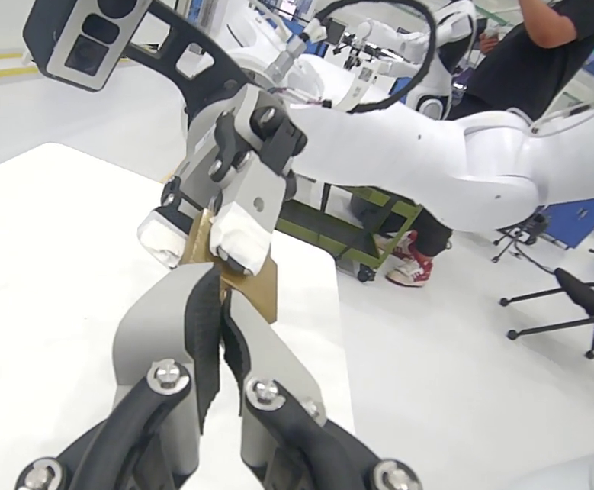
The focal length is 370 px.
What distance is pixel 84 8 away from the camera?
0.147 meters

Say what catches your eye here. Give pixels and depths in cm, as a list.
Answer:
- lock [257, 286]: 14.3 cm

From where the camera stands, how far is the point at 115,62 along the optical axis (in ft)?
0.576

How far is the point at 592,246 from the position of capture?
15.131 feet

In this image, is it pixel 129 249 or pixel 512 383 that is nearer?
pixel 129 249

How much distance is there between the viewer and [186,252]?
0.133m

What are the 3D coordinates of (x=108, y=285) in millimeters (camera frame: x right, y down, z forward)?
(-228, 47, 411)

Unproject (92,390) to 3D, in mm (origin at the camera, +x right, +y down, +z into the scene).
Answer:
(-187, 133, 296)

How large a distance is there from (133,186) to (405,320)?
5.560 ft

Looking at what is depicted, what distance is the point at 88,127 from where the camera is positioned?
228.8 cm

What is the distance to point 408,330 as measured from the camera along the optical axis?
1.930m

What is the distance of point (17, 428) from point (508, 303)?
3.103 meters

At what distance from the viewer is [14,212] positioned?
0.436 metres

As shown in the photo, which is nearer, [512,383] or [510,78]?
[510,78]

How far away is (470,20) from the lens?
2194mm

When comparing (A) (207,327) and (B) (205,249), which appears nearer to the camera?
(A) (207,327)

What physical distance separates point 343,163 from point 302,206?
1.781 m

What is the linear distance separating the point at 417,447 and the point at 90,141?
2.354 m
